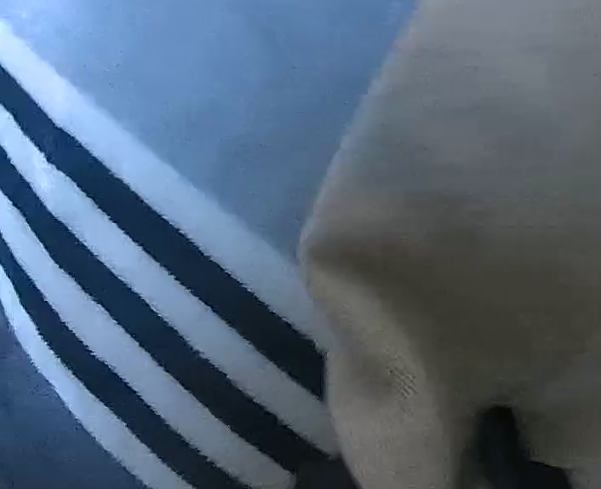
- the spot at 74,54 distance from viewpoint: 15.7 cm
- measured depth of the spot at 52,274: 15.2 cm
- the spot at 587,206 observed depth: 9.2 cm
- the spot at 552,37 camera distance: 9.3 cm
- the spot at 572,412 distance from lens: 10.0 cm
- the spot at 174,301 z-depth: 13.4 cm
